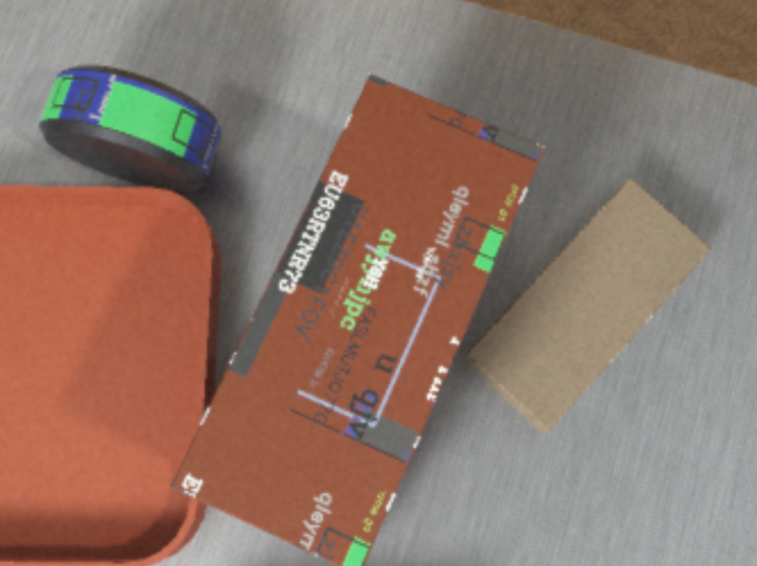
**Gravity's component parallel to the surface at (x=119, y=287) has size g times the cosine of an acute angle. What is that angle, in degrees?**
90 deg

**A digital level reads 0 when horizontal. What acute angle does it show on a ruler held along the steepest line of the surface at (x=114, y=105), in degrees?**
4 deg

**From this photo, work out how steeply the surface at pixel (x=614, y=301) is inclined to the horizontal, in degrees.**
0 deg

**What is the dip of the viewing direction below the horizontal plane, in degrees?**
79 deg

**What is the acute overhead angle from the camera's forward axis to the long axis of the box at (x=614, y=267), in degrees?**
46 deg

